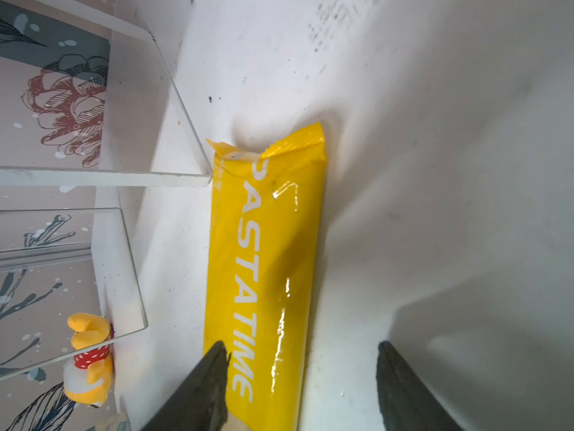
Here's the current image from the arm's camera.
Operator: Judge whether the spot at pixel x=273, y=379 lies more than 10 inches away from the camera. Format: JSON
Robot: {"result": false}
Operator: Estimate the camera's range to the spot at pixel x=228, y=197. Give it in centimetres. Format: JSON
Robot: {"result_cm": 13.8}
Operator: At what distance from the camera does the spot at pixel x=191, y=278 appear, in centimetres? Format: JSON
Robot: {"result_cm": 24.1}
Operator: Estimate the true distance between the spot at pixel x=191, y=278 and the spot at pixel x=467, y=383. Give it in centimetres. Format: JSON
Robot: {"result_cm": 22.1}
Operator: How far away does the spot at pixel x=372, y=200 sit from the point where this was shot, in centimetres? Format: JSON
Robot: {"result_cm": 9.9}
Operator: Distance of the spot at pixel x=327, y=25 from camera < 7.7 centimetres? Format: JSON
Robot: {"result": false}
